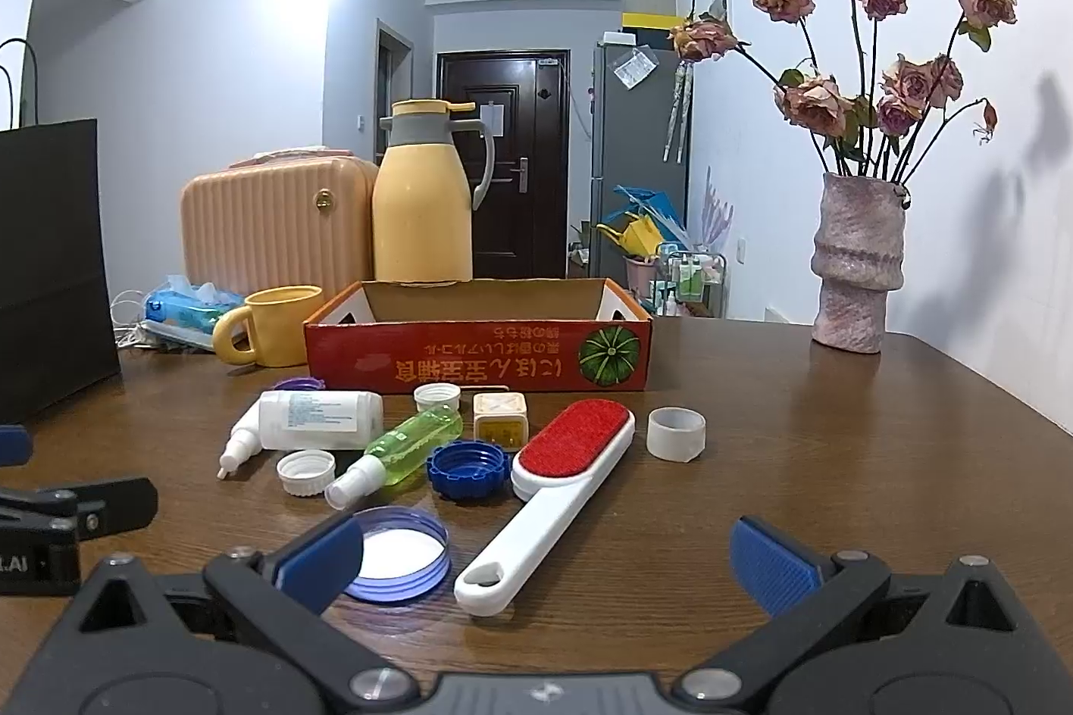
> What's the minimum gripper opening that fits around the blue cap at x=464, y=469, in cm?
Probably around 5cm.
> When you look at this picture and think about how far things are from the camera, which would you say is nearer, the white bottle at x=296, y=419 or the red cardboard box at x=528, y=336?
The white bottle.
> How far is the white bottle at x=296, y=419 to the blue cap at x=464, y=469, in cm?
roughly 12cm
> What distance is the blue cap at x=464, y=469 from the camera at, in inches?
Depth: 15in.
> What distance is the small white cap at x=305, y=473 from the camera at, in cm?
About 36cm from the camera.
